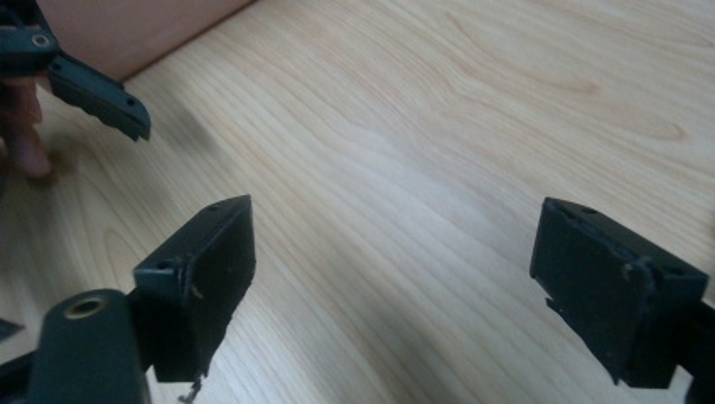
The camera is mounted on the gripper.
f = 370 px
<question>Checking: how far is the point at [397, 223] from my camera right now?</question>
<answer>The depth is 16.1 cm.</answer>
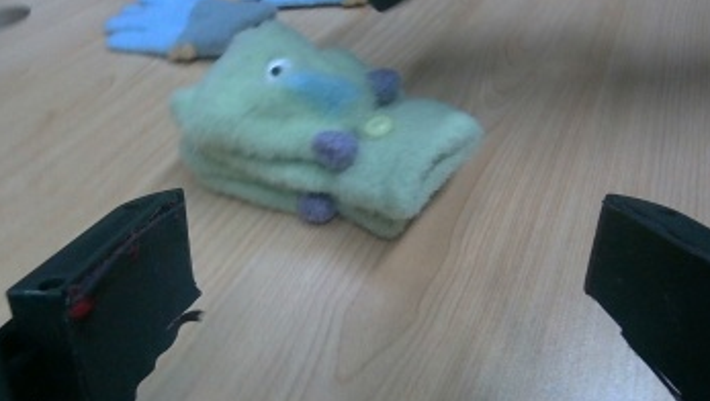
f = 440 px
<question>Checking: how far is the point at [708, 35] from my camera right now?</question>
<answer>The depth is 27.2 cm.</answer>
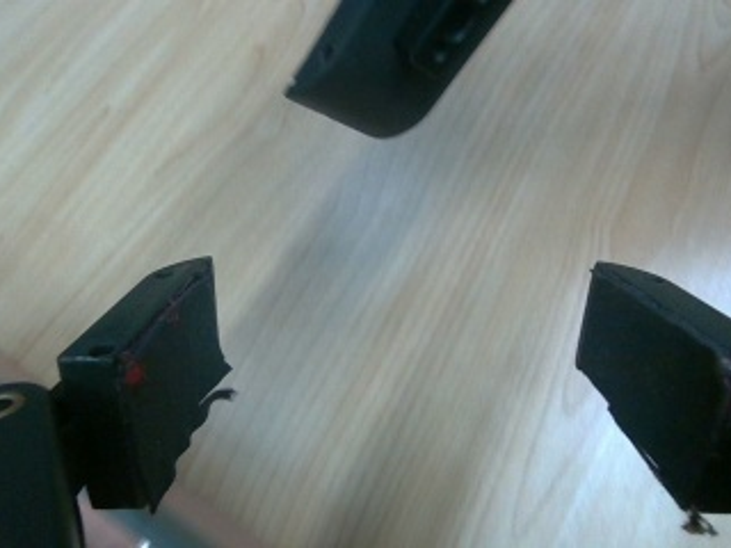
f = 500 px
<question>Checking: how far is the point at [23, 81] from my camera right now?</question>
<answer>The depth is 30.0 cm.</answer>
